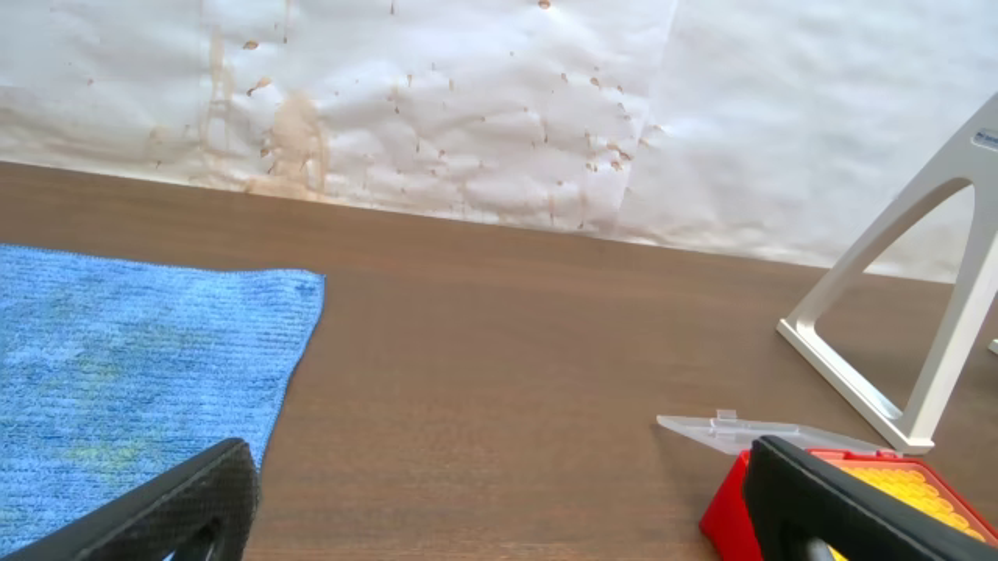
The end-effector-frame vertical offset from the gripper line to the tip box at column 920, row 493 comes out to fifteen centimetres down.
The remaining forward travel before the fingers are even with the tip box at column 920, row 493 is fourteen centimetres.
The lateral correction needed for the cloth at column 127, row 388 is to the left.
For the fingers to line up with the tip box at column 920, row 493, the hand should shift twenty-three centimetres to the right.
